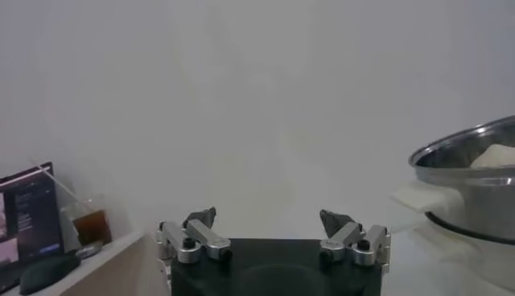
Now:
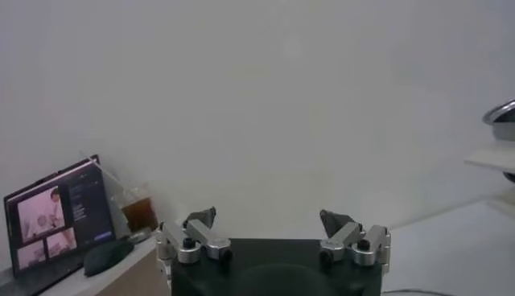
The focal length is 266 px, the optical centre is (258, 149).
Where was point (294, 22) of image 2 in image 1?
[260, 49]
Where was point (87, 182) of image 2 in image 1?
[37, 190]
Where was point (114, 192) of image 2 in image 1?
[66, 203]
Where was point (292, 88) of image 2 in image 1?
[254, 111]
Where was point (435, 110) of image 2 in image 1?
[382, 141]
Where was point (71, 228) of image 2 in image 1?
[14, 239]
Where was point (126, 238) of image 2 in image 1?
[74, 252]
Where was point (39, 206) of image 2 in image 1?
out of view
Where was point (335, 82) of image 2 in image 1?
[295, 108]
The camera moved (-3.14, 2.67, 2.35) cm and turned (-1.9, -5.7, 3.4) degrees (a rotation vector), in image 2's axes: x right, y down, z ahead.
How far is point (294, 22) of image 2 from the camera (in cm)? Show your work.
In image 1: (260, 49)
Lens distortion: small
With the camera's turn undone = (260, 49) rotated by (1.9, 5.7, -3.4) degrees = (280, 38)
Disparity in y = 38 - 22 = 16 px
Pixels from centre = 38 - 149 = -111 px
Depth = (focal length · move down - pixels from centre · move ahead) / disparity = (266 · 2.67 - (-111) · 2.35) / 16 = (710.22 - (-260.85)) / 16 = 971.07 / 16 = 60.7 cm
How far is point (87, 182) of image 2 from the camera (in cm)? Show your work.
In image 1: (37, 190)
Lens distortion: small
With the camera's turn undone = (37, 190) rotated by (1.9, 5.7, -3.4) degrees = (82, 190)
Disparity in y = 190 - 182 = 8 px, too small to triangulate
Estimated depth ≈ 73.6 cm
